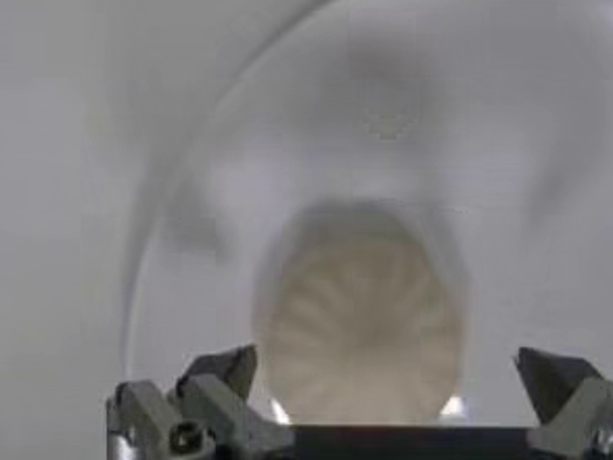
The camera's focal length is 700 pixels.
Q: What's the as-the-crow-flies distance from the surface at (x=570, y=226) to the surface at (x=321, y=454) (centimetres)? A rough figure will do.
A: It comes to 18 cm.
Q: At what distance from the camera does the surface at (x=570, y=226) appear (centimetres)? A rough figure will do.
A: It's 29 cm away.
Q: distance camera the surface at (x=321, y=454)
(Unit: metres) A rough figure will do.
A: It's roughly 0.16 m from the lens.
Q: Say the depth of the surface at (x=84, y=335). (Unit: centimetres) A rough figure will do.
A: I'd estimate 29 cm.
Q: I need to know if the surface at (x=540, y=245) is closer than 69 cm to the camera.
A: yes
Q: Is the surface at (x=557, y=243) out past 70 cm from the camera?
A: no
